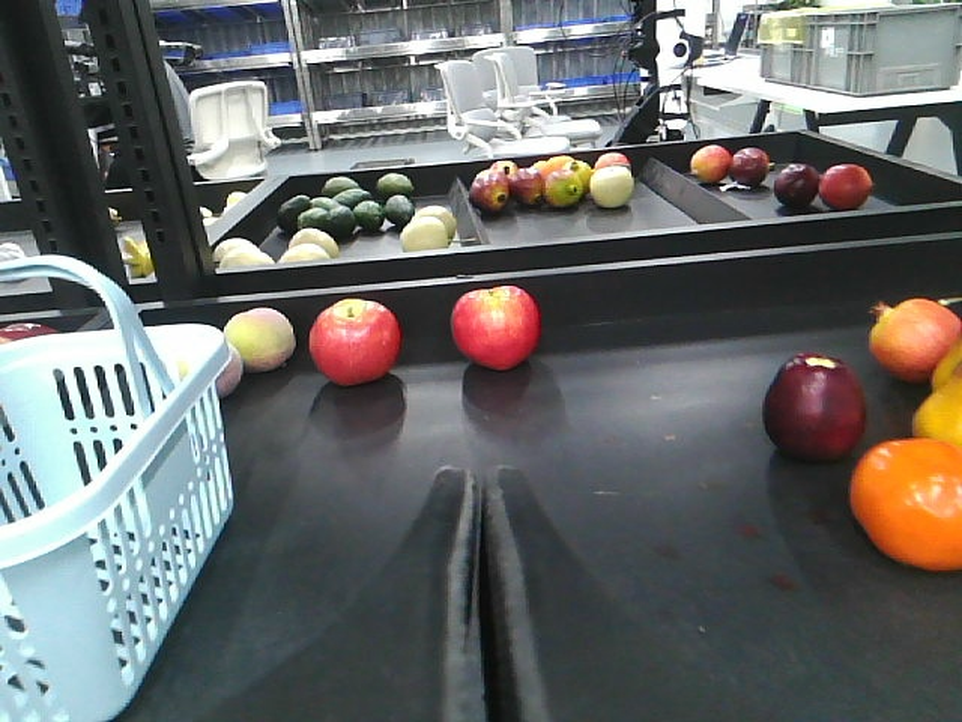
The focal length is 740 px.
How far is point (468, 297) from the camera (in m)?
0.828
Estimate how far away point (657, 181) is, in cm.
156.7
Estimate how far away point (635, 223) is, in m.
1.344
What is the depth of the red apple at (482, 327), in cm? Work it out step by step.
Actual span ≈ 9.8 cm
Edge pixels: (451, 327), (540, 327)
Apparent span = 540 - 451 = 89 px
Distance = focal length * actual span / apparent span = 740 * 9.8 / 89 = 81.5 cm
